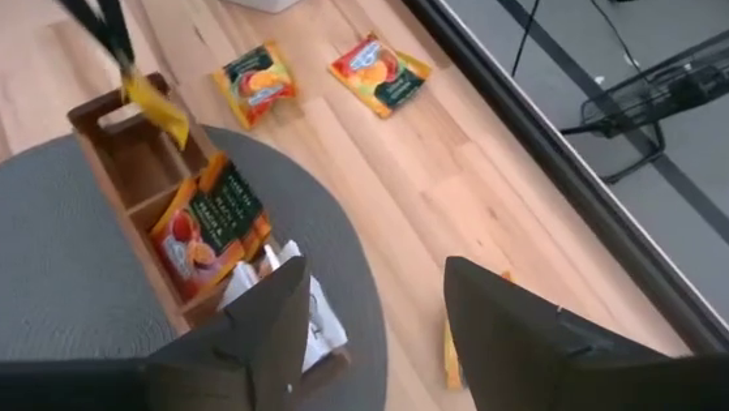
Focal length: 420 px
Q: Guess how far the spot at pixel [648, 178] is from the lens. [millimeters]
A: 1399mm
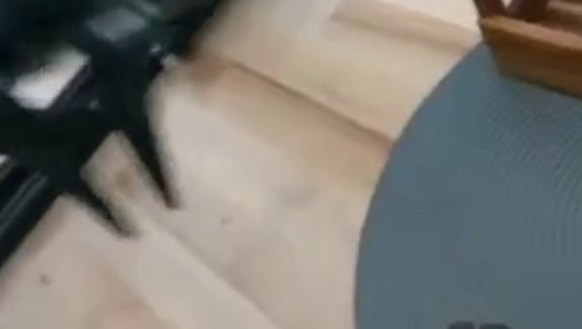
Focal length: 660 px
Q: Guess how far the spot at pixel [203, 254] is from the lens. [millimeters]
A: 469mm
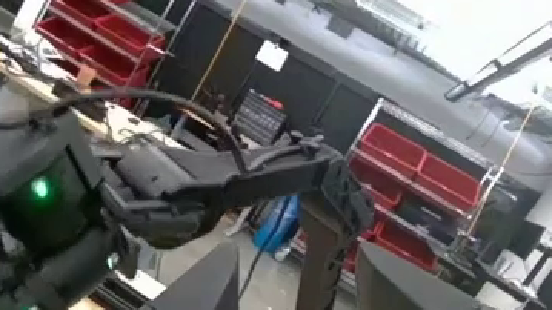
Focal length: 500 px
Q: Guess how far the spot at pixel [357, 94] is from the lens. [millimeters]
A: 4828mm
